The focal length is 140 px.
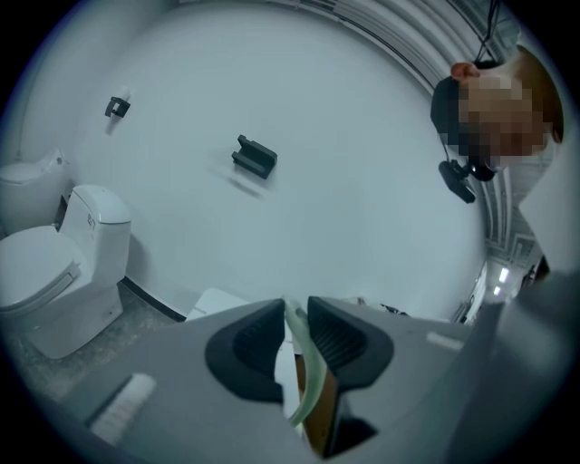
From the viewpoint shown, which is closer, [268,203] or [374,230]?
[268,203]

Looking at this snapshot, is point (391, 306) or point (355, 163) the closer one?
point (355, 163)

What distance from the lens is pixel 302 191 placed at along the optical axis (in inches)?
23.95

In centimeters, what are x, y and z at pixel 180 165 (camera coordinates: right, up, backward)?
(-54.0, 32.2, -50.9)

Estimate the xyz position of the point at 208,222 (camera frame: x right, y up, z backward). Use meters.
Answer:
(-0.393, 0.045, -0.578)

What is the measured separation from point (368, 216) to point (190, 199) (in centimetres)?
89.4

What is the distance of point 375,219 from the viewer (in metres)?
0.678

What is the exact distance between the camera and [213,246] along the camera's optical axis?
599mm

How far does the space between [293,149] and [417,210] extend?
2.843 feet

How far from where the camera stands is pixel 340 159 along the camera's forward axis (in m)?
0.600

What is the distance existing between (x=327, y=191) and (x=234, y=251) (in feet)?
1.732

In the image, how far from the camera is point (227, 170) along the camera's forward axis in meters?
0.551

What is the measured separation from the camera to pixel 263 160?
0.535 meters

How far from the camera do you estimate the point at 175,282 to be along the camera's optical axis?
23.55 inches

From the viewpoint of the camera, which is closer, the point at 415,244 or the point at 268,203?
the point at 268,203

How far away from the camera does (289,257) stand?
65.7cm

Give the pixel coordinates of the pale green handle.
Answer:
(313, 372)

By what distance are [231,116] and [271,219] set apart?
0.542 metres
